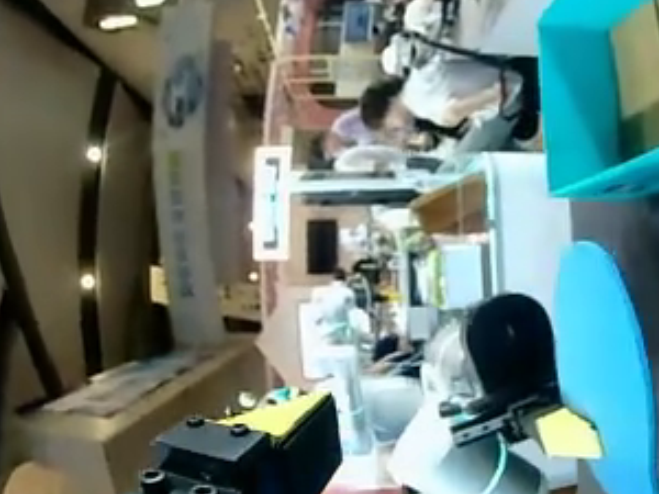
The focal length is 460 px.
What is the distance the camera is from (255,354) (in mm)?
7121

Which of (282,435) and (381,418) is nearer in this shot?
(282,435)

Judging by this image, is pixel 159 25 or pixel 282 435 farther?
pixel 159 25

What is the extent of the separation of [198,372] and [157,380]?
67.4 centimetres

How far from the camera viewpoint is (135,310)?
700.0cm

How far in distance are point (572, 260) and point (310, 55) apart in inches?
263.93

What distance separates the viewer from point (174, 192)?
6.71 meters

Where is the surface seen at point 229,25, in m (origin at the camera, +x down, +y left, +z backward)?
(-3.133, 1.711, -6.237)

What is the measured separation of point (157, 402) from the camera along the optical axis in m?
5.51

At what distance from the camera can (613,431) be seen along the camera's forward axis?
185mm

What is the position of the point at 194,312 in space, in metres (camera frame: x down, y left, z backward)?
(1.014, 2.219, -7.164)

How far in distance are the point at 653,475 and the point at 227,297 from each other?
739.5 cm

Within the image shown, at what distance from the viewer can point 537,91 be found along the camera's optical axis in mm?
1945

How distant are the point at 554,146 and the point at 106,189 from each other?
6903mm

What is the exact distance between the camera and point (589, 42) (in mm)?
604

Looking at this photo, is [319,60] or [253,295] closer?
[319,60]

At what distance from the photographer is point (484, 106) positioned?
2062mm

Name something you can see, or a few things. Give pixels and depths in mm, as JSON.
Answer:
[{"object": "insole", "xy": [616, 451], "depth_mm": 186}]
